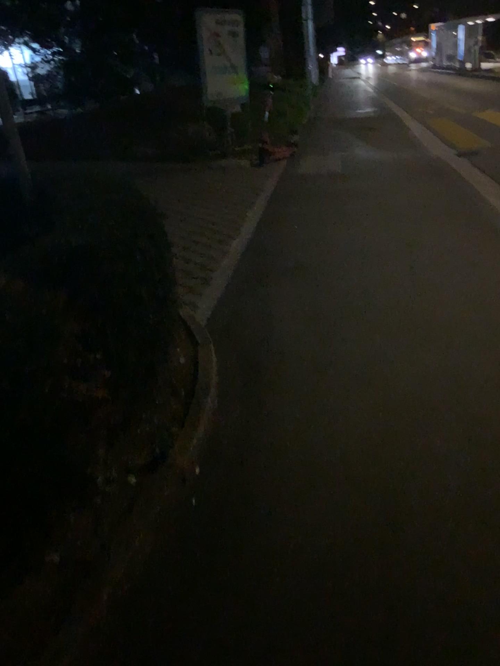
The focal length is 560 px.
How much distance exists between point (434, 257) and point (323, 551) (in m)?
3.10

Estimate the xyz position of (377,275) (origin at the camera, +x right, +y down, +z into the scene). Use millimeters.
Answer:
(946, -368, 4082)

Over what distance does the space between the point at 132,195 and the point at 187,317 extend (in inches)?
40.9

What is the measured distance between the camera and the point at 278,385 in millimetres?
2766

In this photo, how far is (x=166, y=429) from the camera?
7.73 ft

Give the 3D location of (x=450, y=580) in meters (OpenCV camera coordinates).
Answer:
(0.60, 0.76, 1.66)

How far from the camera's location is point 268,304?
372 cm

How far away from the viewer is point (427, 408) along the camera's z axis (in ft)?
8.20

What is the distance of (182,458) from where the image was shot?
7.05 ft

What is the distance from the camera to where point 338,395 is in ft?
8.69

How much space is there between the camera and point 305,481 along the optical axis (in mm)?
2111

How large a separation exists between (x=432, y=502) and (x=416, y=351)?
1178 millimetres

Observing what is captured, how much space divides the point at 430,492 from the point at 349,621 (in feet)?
2.06

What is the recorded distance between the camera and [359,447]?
227 cm

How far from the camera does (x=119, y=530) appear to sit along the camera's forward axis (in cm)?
182

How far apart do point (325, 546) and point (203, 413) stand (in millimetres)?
895

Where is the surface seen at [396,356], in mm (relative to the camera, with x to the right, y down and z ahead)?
(785, 164, 2967)
